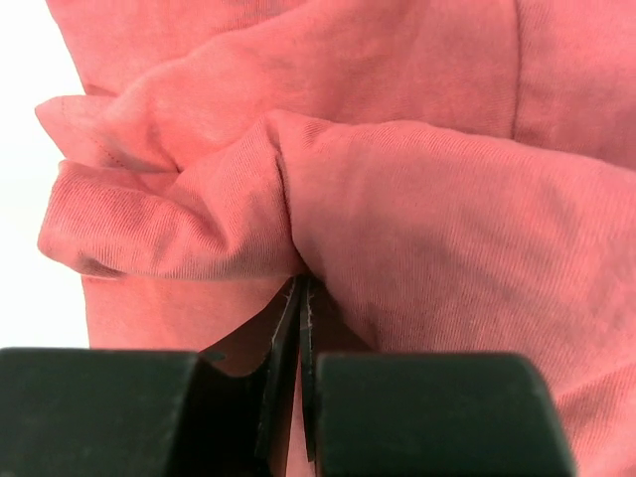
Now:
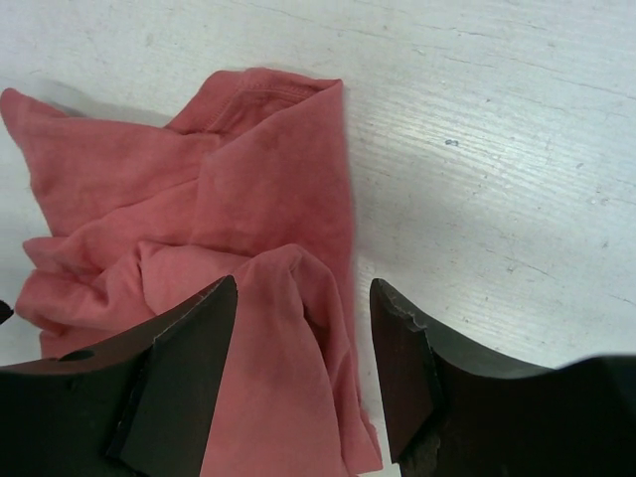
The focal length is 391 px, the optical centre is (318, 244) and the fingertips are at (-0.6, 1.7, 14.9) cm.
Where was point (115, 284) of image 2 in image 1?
[233, 203]
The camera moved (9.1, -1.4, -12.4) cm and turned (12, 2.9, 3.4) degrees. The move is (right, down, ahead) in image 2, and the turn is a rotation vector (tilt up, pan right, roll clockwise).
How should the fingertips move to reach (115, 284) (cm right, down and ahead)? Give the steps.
In image 1: (233, 203)
Lens distortion: small
Without the rotation = (233, 203) rotated by (-12, -2.9, -3.4) degrees = (212, 291)
Disparity in x = 212 - 115 = 97 px
Pixels from centre = 212 - 318 = -106 px
Depth = (focal length * move right - pixels from centre * move ahead) / disparity = (391 * 9.1 - (-106) * (-12.4)) / 97 = (3558.1 - 1314.4) / 97 = 2243.7 / 97 = 23.1 cm
Right of the camera ≈ -12.1 cm
Down from the camera ≈ 2.4 cm
Offset = (right, down, depth) - fingertips = (-12.1, 2.4, 23.1) - (-0.6, 1.7, 14.9) = (-11.5, 0.7, 8.2) cm
If I closed now, would that point be between the fingertips? no
